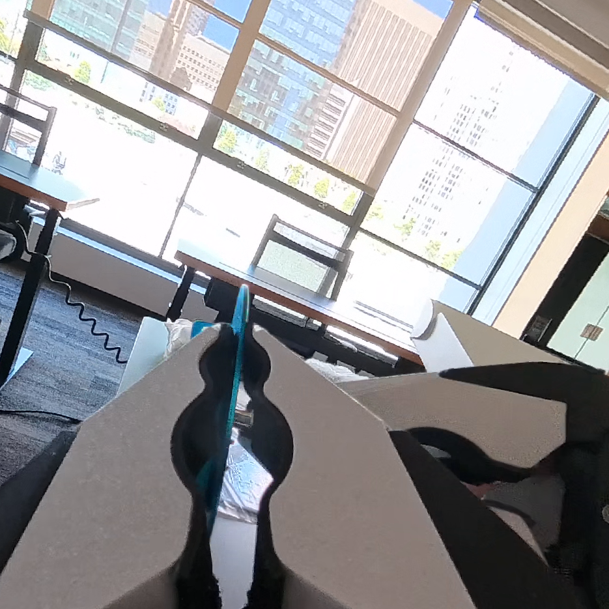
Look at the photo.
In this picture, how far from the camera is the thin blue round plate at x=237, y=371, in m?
0.127 m
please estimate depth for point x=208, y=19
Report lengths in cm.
361.7 cm
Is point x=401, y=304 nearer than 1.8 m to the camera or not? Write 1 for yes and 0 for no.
0
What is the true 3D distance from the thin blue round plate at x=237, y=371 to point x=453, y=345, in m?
0.766 m
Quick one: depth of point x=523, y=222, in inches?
171.0 in
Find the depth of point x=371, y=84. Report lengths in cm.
391.5 cm
